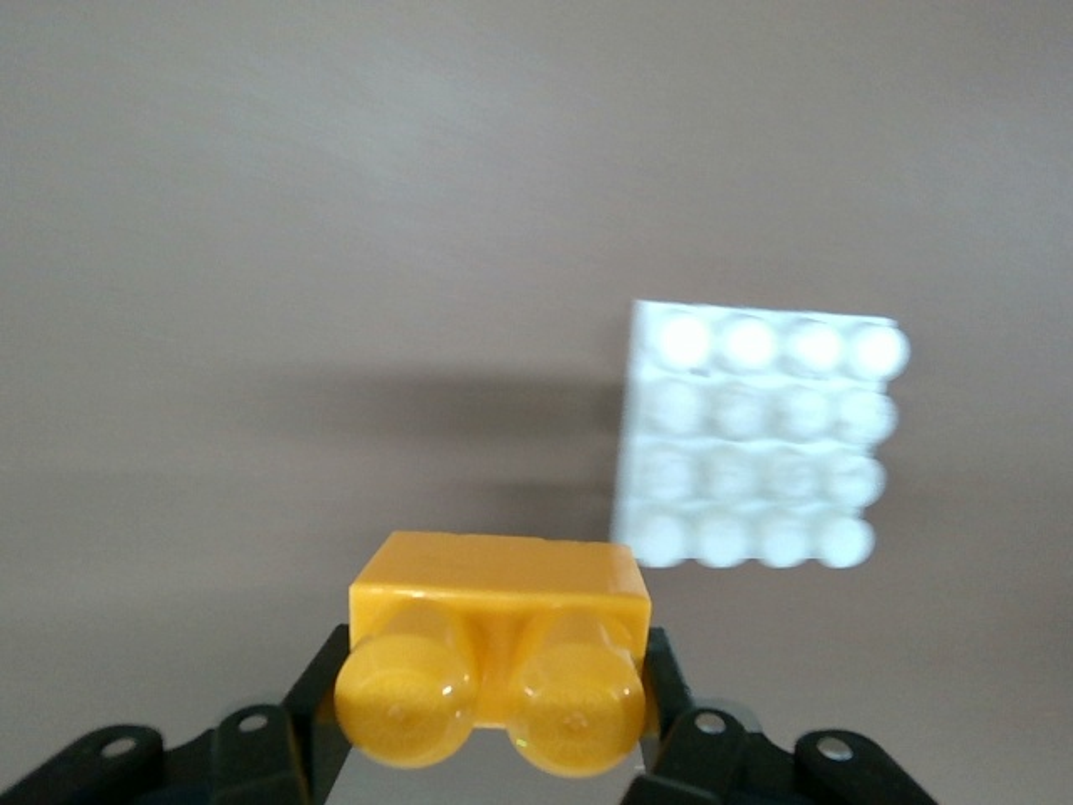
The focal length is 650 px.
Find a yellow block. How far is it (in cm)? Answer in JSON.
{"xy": [515, 633], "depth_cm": 13.4}
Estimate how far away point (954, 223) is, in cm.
32.0
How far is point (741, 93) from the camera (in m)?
0.29
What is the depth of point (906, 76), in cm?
30.1
